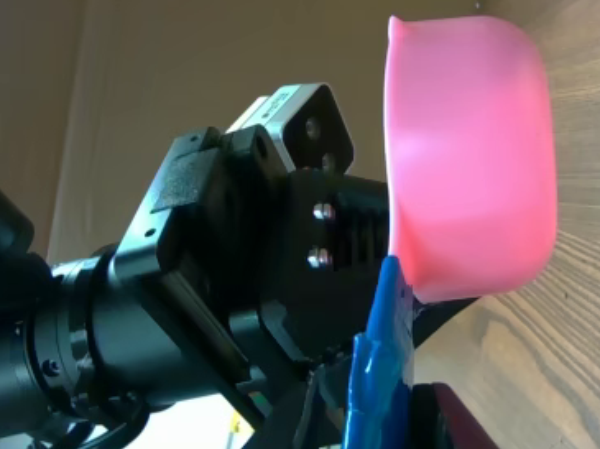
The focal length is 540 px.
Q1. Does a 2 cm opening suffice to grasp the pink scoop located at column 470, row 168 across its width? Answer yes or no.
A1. no

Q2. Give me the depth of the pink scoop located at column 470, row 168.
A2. 111 mm

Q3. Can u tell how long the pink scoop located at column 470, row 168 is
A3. 64 mm

